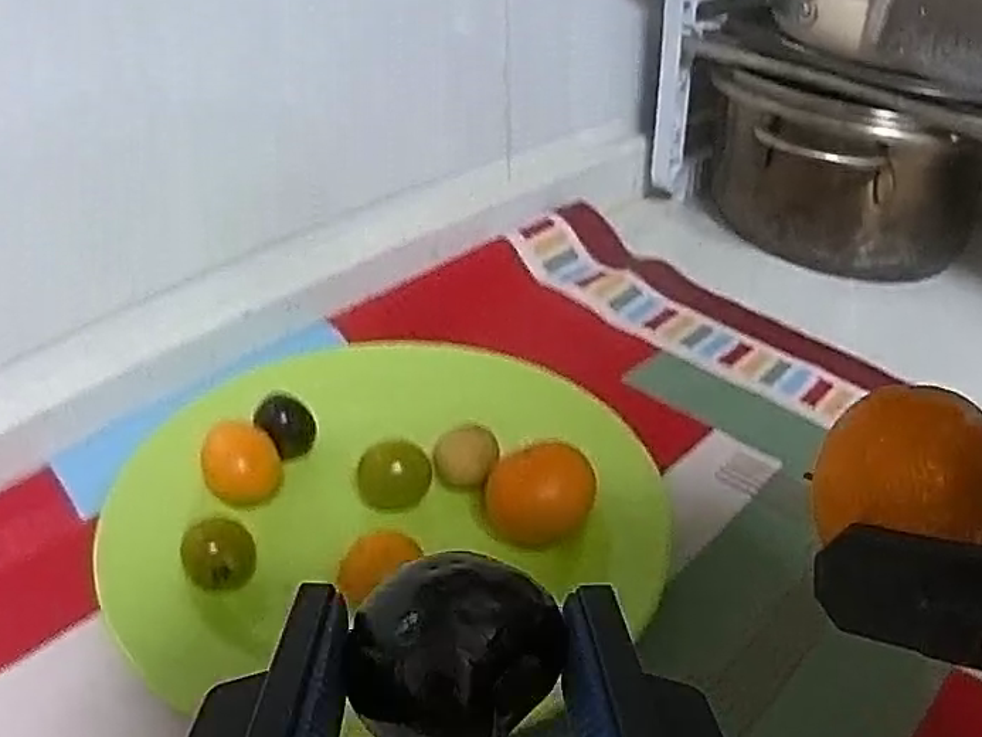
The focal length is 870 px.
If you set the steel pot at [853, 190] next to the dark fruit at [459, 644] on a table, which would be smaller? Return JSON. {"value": "dark fruit"}
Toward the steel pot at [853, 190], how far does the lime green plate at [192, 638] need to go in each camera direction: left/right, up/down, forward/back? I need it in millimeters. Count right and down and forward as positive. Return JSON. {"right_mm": 331, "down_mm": -205, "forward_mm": 191}
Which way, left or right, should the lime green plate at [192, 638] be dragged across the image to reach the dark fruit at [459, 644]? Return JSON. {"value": "right"}
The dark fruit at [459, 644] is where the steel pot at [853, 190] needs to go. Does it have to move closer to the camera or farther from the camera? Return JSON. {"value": "closer"}
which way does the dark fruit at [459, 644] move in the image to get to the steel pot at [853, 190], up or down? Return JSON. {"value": "up"}
